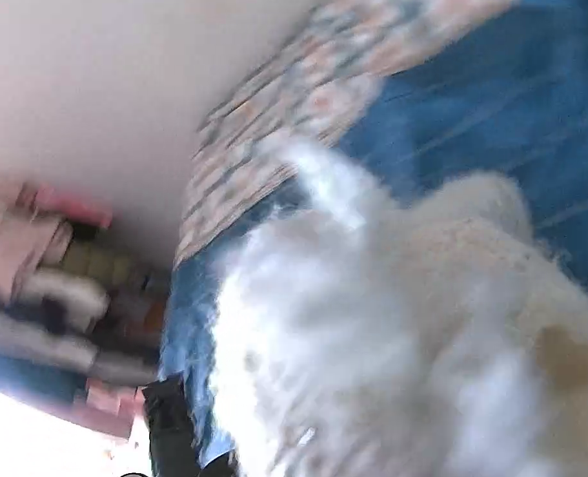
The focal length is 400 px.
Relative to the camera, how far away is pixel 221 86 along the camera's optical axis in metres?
1.021

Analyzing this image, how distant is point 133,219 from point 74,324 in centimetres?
51.9

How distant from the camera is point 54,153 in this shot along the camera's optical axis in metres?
1.278

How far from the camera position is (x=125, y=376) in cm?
157.6

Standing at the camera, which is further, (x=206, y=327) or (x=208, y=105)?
(x=208, y=105)

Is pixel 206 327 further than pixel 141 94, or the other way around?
pixel 141 94

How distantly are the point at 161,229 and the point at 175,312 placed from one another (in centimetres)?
95.1

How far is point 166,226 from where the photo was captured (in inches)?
63.53

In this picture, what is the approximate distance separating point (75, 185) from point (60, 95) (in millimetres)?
475

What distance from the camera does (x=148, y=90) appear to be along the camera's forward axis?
1.047 metres

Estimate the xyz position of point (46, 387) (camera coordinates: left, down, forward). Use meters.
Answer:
(1.121, 0.605, 1.412)

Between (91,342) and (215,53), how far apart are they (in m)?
1.286

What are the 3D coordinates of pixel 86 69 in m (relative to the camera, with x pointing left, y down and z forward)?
(0.621, -0.497, 0.971)

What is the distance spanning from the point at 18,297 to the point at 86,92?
0.912 metres

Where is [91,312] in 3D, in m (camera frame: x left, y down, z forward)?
(0.872, 0.292, 1.519)

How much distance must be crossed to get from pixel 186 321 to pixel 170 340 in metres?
0.094

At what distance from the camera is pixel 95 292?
1.511 metres

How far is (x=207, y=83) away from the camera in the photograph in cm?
101.8

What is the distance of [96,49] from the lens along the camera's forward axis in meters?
0.915

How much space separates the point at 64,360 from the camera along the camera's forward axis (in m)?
1.436

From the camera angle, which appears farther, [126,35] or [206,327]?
[126,35]
